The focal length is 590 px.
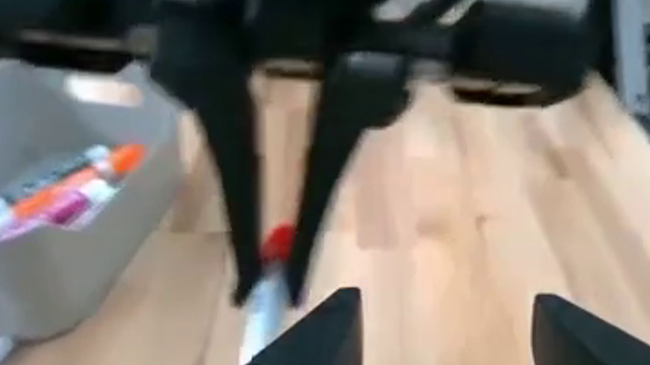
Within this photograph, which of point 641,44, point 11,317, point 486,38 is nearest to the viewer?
point 486,38

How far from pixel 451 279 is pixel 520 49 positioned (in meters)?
0.226

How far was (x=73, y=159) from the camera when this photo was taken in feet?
1.631

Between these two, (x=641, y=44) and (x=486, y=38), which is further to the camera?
(x=641, y=44)

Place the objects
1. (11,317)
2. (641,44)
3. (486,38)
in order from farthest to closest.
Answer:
(641,44) → (11,317) → (486,38)

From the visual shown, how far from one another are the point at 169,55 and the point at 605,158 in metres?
0.418

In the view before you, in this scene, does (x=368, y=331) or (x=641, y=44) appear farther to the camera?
(x=641, y=44)

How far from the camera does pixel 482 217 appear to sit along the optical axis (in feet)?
1.384

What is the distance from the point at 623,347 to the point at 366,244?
1.074 feet

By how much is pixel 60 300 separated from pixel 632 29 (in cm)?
55.9

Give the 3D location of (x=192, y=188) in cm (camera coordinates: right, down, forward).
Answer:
(-9.9, 0.6, 46.3)

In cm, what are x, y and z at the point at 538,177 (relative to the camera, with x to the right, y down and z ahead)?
(17.4, -0.4, 46.1)

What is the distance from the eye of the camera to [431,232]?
41.1cm

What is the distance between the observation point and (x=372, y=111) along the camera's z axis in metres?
0.178

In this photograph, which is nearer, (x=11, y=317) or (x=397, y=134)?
(x=11, y=317)

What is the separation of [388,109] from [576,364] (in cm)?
11.1

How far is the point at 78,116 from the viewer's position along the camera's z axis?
0.494 meters

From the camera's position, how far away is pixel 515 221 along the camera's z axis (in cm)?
41.7

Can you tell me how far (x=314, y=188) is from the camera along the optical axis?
0.186 meters

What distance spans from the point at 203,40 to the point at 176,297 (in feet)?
0.753

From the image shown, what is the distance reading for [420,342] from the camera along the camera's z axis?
0.332m

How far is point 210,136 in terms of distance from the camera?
183 millimetres

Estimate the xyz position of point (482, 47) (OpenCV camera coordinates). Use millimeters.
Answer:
(47, -40, 173)
